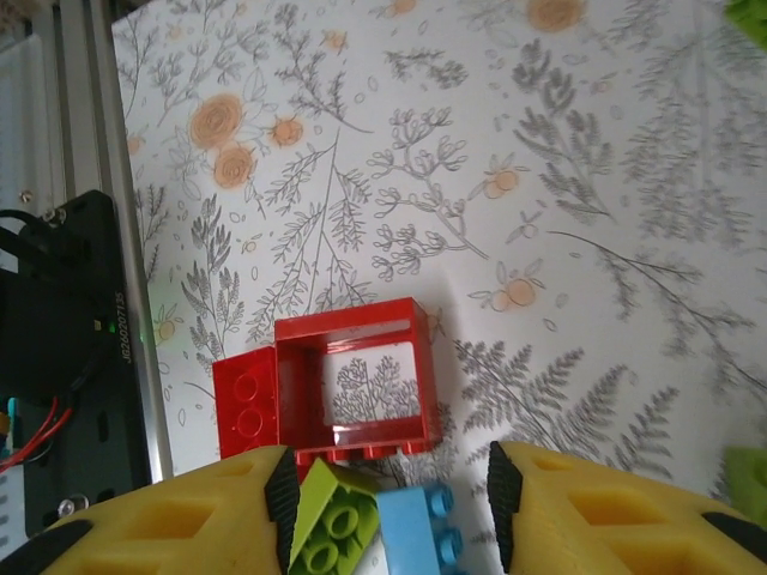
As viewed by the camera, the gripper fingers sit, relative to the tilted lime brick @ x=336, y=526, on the right.
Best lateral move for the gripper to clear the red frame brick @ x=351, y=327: right.
